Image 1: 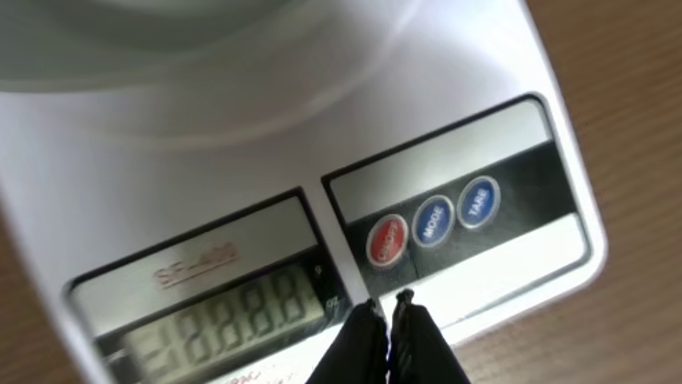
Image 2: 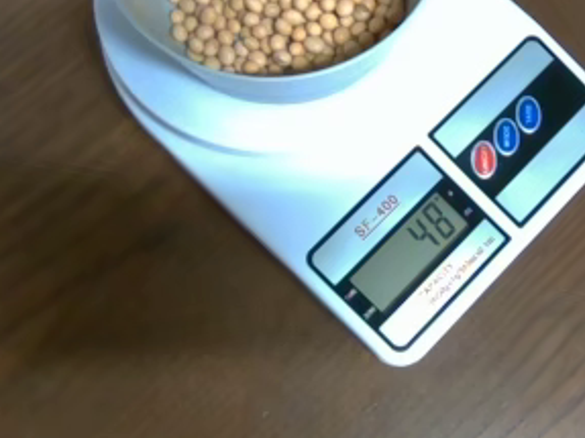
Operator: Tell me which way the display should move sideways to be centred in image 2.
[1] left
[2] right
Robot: [1] left
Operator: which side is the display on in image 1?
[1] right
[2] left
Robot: [2] left
